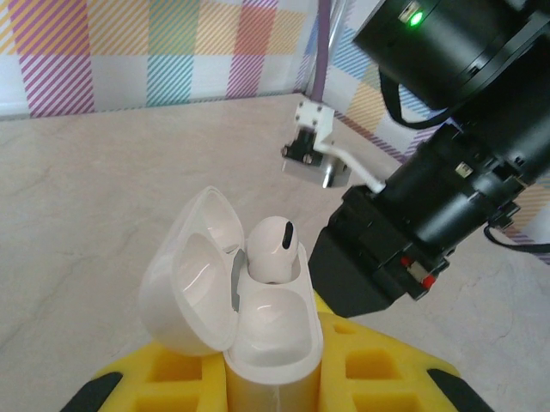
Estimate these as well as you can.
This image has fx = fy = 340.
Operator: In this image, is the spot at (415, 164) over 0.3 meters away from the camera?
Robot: no
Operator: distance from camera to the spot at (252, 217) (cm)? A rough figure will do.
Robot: 43 centimeters
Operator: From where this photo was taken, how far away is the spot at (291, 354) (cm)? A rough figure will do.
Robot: 7 centimeters
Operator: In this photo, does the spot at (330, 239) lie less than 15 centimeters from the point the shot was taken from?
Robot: no
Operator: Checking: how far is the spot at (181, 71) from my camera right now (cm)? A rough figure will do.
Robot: 60 centimeters
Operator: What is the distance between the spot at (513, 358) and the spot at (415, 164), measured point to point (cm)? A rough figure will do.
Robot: 33 centimeters
